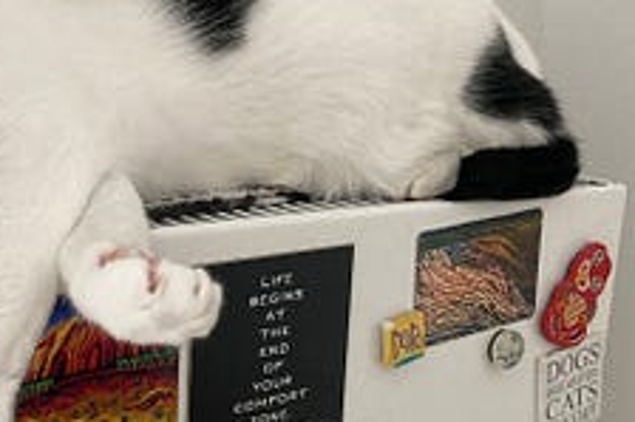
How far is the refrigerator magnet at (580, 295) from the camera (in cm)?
89.7
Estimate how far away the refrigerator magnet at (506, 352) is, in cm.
85.9
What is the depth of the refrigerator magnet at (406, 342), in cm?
78.4
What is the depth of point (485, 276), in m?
0.83
